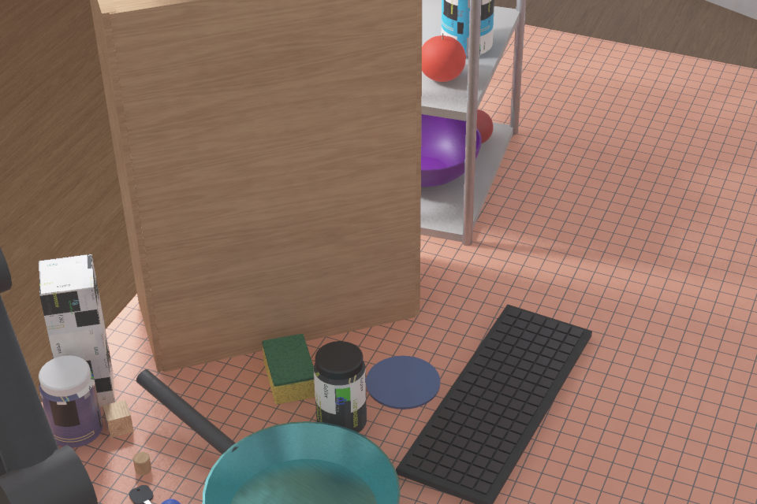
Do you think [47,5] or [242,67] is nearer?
[242,67]

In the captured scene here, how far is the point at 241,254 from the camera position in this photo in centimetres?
181.3

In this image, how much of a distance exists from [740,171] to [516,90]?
392mm

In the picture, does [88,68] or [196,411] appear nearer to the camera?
[196,411]

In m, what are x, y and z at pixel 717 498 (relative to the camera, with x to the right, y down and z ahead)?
(0.422, 0.307, 1.702)

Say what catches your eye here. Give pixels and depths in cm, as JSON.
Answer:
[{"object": "keyboard", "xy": [494, 405], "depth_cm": 181.1}, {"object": "jar", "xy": [70, 401], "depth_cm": 172.7}]

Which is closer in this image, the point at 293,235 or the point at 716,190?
the point at 293,235

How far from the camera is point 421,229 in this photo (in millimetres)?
2125

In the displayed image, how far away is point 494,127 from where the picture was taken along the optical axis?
2.34 m

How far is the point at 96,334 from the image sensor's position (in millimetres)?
1764

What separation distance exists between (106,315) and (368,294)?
4.986 ft

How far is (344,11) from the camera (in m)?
1.64

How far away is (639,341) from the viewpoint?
76.05 inches

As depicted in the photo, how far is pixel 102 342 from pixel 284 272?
259mm

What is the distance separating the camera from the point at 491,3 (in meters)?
2.05

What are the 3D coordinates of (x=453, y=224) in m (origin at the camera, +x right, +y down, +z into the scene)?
(0.116, -0.042, 2.127)

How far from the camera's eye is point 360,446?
173.3 centimetres

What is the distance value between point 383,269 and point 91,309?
1.348 ft
